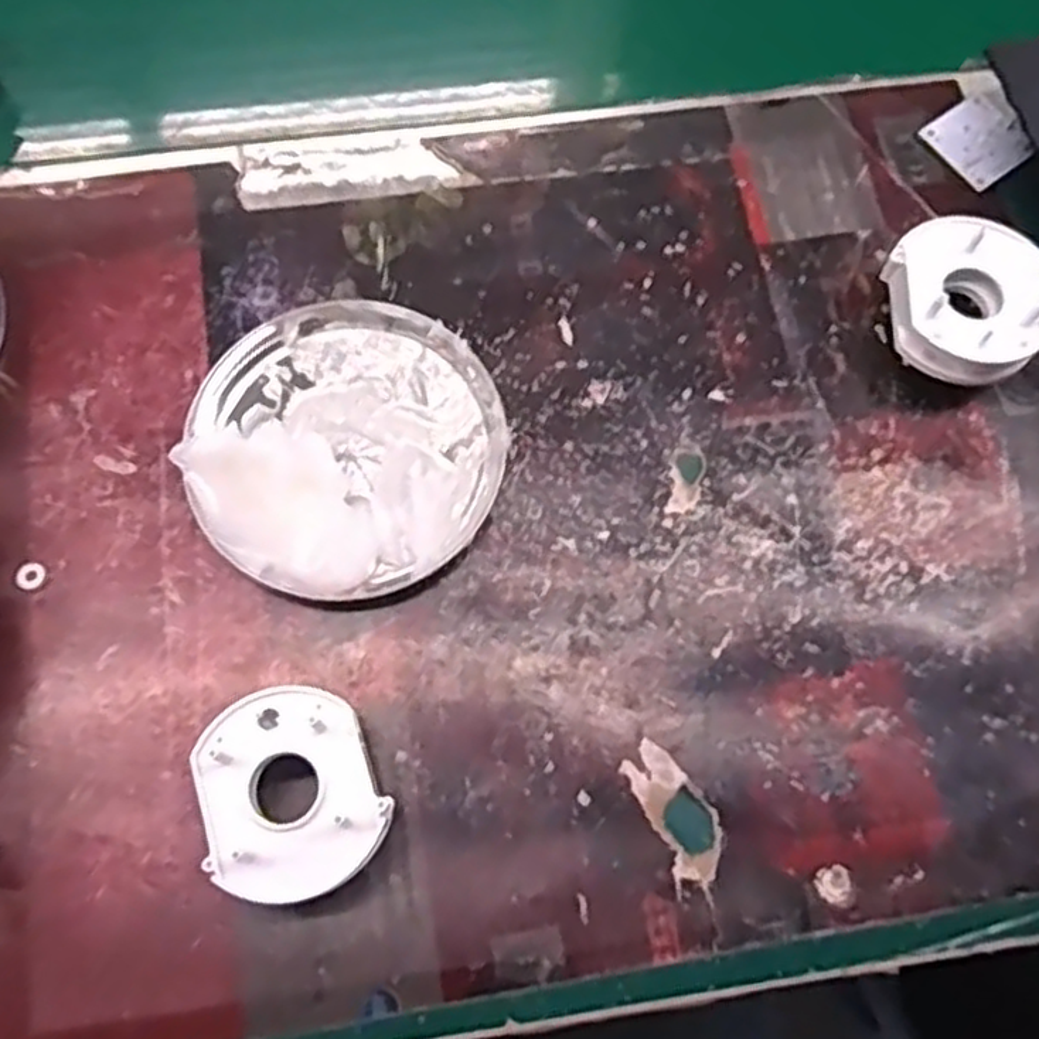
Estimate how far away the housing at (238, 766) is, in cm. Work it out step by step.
Edges: (292, 685), (292, 904)
Physical size: about 7.9 cm
Size in pixels = 904 - 685 = 219 px
Focal length: about 930 px
Depth = focal length * physical size / size in pixels = 930 * 7.9 / 219 = 33.5 cm
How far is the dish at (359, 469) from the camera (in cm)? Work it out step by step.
Edges: (169, 451), (507, 451)
Physical size: about 13.8 cm
Size in pixels = 507 - 169 = 338 px
Depth = focal length * physical size / size in pixels = 930 * 13.8 / 338 = 38.0 cm
